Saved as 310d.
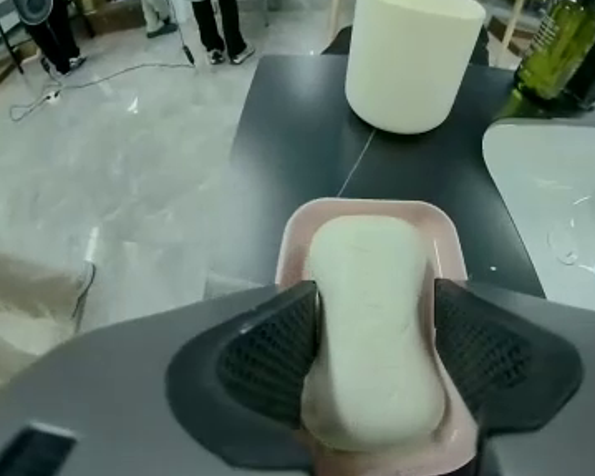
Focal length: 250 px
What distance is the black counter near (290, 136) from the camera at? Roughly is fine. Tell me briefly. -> About 0.18 m from the camera.
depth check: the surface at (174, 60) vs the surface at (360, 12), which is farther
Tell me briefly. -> The surface at (174, 60) is further.
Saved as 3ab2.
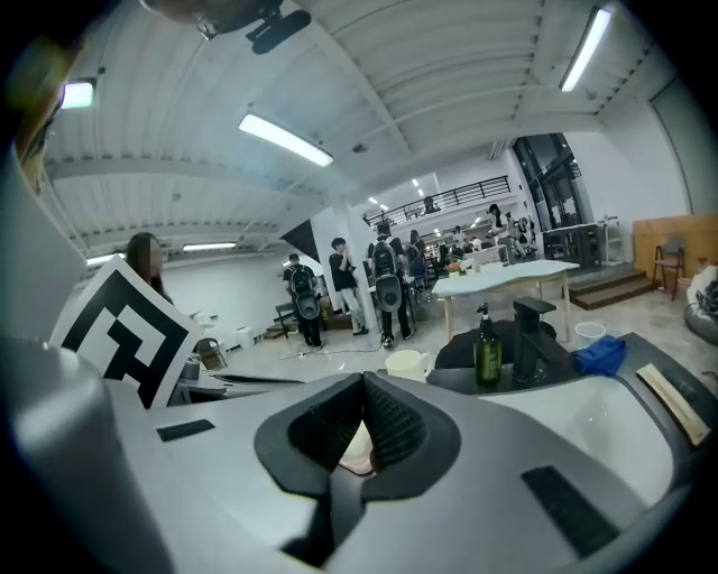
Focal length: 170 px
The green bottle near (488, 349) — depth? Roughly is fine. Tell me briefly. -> The depth is 0.31 m.
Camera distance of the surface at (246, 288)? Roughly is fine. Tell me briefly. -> Maybe 4.81 m.
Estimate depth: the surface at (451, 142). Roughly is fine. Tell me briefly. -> Close to 2.04 m.
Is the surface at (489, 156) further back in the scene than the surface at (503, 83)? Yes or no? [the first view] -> no
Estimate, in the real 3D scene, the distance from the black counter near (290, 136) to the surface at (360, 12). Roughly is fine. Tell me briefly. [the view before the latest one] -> Approximately 0.10 m.
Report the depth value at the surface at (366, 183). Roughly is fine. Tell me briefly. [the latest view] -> Depth: 2.93 m.
